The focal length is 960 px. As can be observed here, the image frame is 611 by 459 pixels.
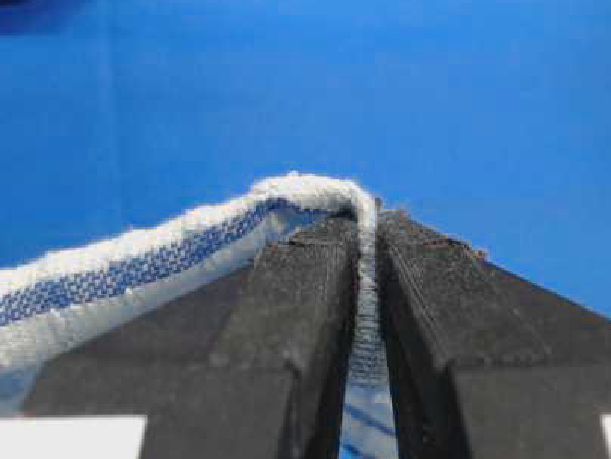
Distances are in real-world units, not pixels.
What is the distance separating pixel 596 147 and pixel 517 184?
3.8 centimetres

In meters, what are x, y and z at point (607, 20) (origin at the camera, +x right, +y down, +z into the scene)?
(0.130, -0.090, 0.408)

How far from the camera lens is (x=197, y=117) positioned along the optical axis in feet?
1.214

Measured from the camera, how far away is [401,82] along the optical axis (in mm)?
385

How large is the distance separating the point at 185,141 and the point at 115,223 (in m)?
0.042

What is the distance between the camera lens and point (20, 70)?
1.234 ft

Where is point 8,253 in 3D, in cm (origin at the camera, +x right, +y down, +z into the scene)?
(-10.3, 0.8, 33.7)

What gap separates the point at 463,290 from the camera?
10.7 centimetres

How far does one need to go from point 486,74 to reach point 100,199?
0.530 feet

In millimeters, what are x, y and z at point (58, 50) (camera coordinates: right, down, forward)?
(-98, -71, 382)

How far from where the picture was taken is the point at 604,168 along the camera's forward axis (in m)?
0.369

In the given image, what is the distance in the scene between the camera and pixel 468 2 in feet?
1.341

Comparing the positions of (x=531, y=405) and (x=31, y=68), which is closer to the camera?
(x=531, y=405)

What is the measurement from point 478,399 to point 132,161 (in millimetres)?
296

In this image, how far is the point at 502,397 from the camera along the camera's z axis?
77 mm

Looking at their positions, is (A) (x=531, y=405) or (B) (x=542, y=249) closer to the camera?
(A) (x=531, y=405)

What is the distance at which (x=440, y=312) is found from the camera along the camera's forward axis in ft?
0.324

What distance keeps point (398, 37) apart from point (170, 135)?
0.105 metres

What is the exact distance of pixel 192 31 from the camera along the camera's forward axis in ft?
1.283

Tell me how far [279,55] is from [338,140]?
0.046m
